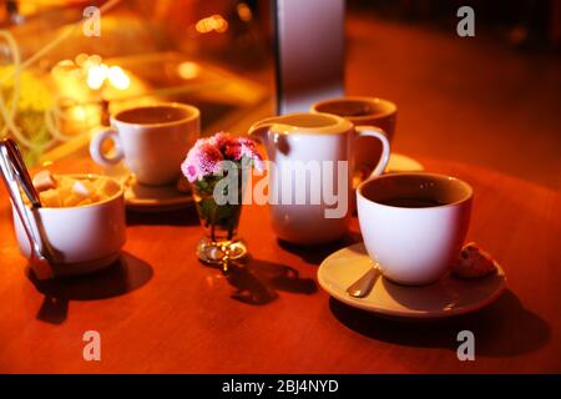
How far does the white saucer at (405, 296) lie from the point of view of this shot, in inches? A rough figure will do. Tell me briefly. Roughly 33 in from the viewpoint.
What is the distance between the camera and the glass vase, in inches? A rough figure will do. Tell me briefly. Somewhere near 37 in.
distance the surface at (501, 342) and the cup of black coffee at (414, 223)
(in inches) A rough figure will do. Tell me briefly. About 4 in apart.
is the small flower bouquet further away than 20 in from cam Yes
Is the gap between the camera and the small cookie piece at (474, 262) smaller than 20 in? No
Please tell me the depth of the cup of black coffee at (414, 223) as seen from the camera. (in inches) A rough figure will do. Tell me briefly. The depth is 32 in.
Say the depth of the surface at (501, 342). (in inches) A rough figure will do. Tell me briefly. Somewhere near 31 in.
